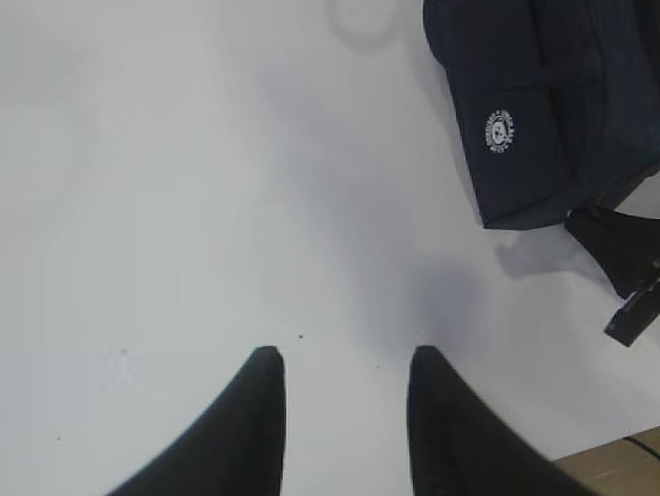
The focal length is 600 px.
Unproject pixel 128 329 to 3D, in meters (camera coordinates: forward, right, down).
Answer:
(0.484, -0.159, 0.064)

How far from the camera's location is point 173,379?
47.9cm

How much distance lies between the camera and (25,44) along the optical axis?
0.53 m

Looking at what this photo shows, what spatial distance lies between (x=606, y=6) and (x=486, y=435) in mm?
364

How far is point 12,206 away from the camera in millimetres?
497

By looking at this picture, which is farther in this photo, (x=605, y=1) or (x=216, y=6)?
(x=216, y=6)

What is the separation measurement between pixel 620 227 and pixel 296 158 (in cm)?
26.6

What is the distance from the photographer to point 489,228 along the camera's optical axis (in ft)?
1.74

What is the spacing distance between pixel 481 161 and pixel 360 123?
0.12 metres

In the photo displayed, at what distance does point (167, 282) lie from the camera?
49.6 cm

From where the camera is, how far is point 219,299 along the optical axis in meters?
0.50

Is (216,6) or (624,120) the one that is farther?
(216,6)

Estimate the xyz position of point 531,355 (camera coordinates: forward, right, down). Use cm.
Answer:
(51.5, 17.1, 9.0)

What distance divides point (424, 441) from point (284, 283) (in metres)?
0.41

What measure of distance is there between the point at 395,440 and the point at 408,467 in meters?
0.02

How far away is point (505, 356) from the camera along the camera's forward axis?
51.2 cm

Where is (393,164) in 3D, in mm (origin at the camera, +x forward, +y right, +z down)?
(542, 58, -75)

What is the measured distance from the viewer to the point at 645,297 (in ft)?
1.20

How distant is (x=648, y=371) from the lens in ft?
1.72

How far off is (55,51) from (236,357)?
0.31 m
